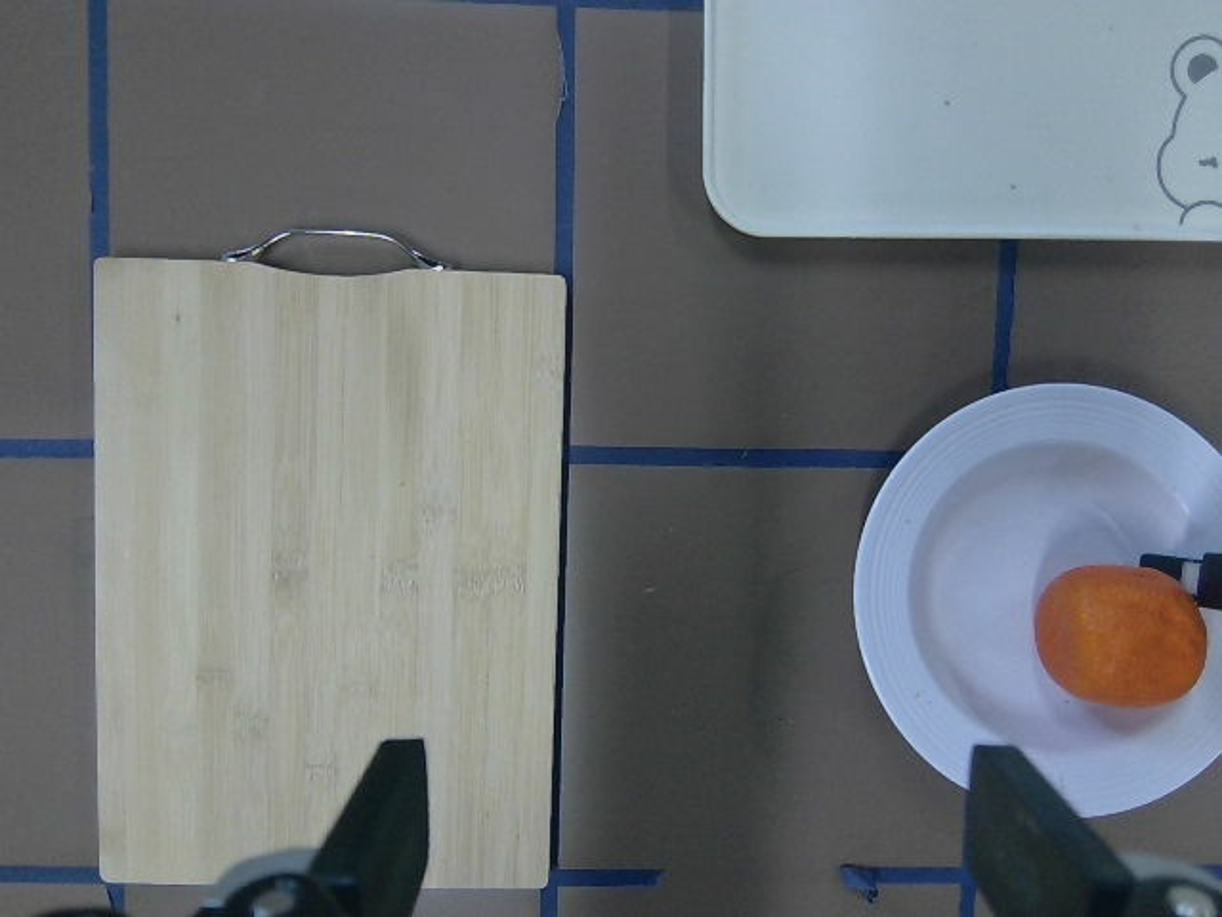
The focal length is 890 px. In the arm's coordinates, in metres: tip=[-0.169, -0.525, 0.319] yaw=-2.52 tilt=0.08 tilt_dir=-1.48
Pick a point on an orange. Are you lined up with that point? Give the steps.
Orange: pixel (1121, 640)
Spot straight below the gripper: (619, 543)
Error right in the picture ≈ 0.248 m
Error up in the picture ≈ -0.050 m
Picture right, in the arm's axes = (cos(yaw), sin(yaw)) = (cos(-2.52), sin(-2.52)) = (-0.813, -0.582)
Picture up, in the arm's axes = (-sin(yaw), cos(yaw)) = (0.582, -0.813)
Move = error right × picture right + error up × picture up = 0.248 × (-0.813, -0.582) + (-0.050) × (0.582, -0.813) = (-0.231, -0.104) m
Target = tip + move = (-0.169, -0.525) + (-0.231, -0.104) = (-0.400, -0.629) m
Distance to move = √((-0.231)² + (-0.104)²) = 0.253 m
Lined up (within 0.02 m)? 0.253 ≥ 0.02, so no
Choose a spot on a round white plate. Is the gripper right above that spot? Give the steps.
Round white plate: pixel (1037, 482)
Spot straight below the gripper: (619, 543)
Error right in the picture ≈ 0.225 m
Error up in the picture ≈ 0.028 m
Picture right, in the arm's axes = (cos(yaw), sin(yaw)) = (cos(-2.52), sin(-2.52)) = (-0.813, -0.582)
Picture up, in the arm's axes = (-sin(yaw), cos(yaw)) = (0.582, -0.813)
Move = error right × picture right + error up × picture up = 0.225 × (-0.813, -0.582) + 0.028 × (0.582, -0.813) = (-0.167, -0.154) m
Target = tip + move = (-0.169, -0.525) + (-0.167, -0.154) = (-0.336, -0.679) m
Distance to move = √((-0.167)² + (-0.154)²) = 0.227 m
Lined up (within 0.02 m)? 0.227 ≥ 0.02, so no
